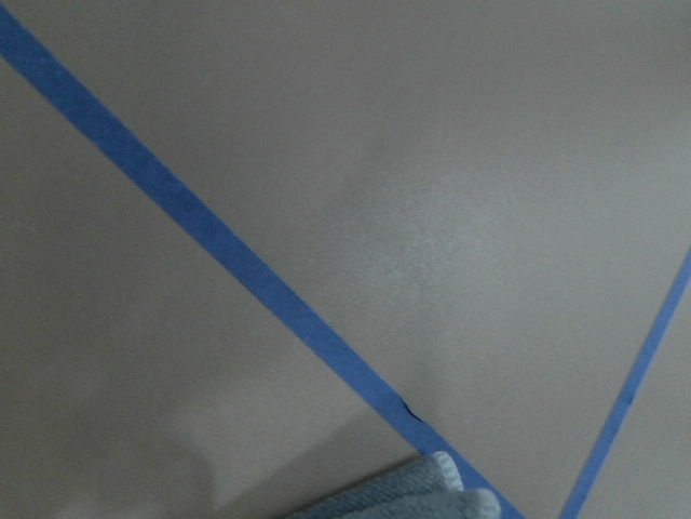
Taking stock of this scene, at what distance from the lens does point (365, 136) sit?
18.5 cm

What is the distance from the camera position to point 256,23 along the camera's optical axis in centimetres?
16.8

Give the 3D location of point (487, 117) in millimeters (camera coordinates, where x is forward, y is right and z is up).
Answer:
(211, 60, 61)

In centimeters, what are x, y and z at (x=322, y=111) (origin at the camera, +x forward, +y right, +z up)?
(17.7, -0.8, 5.3)

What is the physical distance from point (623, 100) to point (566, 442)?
0.170m

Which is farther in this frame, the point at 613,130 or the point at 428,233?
the point at 613,130

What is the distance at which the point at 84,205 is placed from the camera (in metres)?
0.142

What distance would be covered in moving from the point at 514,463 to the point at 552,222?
0.345 ft

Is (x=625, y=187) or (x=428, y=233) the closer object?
(x=428, y=233)

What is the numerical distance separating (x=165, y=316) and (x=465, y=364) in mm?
116

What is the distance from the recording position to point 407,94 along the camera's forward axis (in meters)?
0.194

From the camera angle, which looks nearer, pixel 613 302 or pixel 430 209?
pixel 430 209

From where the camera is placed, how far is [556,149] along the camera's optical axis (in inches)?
9.00

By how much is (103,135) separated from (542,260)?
17.8 centimetres

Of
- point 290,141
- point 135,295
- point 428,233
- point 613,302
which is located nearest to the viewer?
point 135,295

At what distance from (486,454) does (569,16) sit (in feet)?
0.668

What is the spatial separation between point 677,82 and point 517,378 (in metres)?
0.194

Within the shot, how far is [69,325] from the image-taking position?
13.9cm

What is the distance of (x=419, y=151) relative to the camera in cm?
19.5

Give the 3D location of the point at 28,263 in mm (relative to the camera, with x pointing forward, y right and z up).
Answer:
(136, -86, 0)

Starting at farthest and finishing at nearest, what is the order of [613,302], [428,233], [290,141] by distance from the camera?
[613,302] → [428,233] → [290,141]

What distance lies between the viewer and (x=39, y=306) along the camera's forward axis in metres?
0.136

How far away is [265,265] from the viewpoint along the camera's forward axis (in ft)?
0.541
